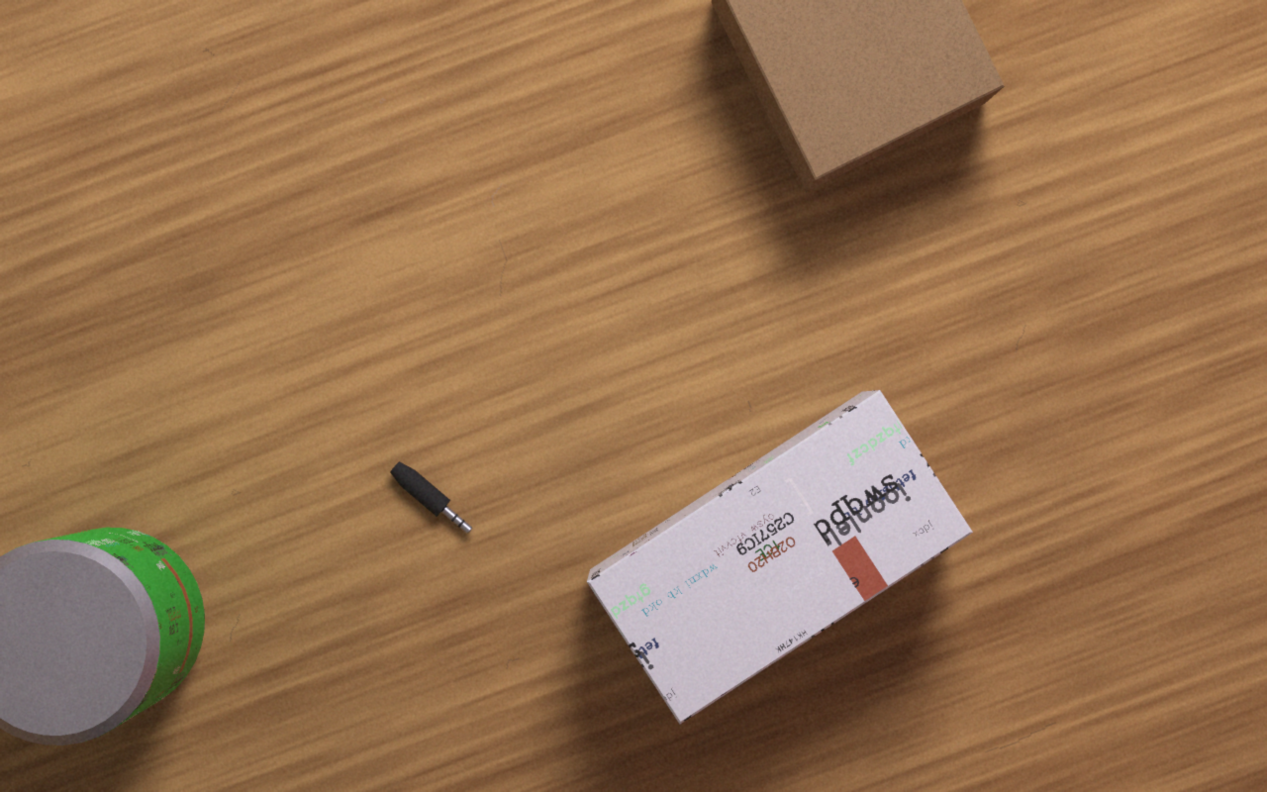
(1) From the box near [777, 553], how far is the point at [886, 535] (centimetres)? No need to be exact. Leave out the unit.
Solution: 4
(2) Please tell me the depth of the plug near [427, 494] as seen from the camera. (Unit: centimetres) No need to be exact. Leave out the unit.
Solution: 106
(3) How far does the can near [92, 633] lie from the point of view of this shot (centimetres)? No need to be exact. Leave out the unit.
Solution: 96
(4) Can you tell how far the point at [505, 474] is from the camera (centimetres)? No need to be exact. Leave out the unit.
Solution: 107
